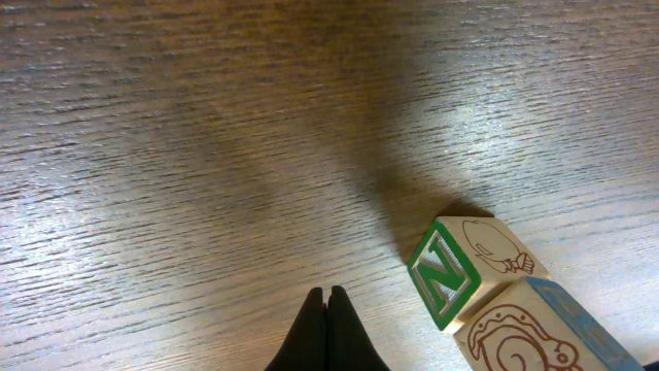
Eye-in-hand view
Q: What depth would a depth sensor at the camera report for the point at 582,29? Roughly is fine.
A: 9 cm
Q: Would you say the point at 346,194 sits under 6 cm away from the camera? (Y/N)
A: N
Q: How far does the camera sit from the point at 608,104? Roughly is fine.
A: 11 cm
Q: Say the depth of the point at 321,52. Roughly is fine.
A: 8 cm
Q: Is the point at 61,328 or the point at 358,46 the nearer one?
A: the point at 358,46
